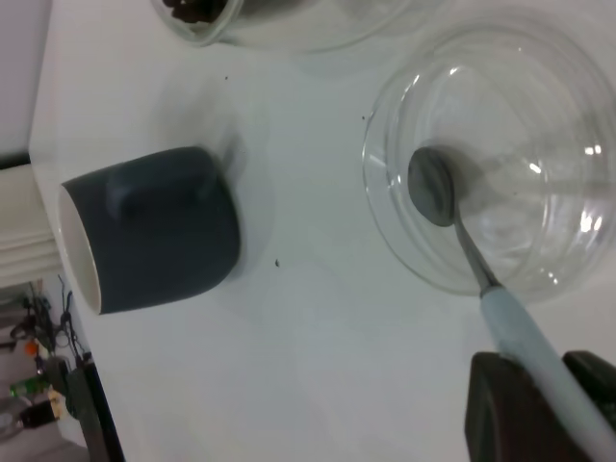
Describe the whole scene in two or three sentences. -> A gripper holds a spoon-like utensil with a pale handle, its dark tip over a clear round bowl on a white table. A dark mug lies on its side to the left, and another clear container with something dark in it is partly visible at the top. Beyond the table edge on the left is a cluttered background.
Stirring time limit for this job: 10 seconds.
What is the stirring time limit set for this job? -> The stirring time limit is 10 seconds.
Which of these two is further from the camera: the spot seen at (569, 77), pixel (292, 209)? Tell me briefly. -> Pixel (292, 209) sits farther back.
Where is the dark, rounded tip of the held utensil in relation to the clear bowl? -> The tip of the utensil is in the clear bowl.
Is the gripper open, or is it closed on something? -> Closed on a handle
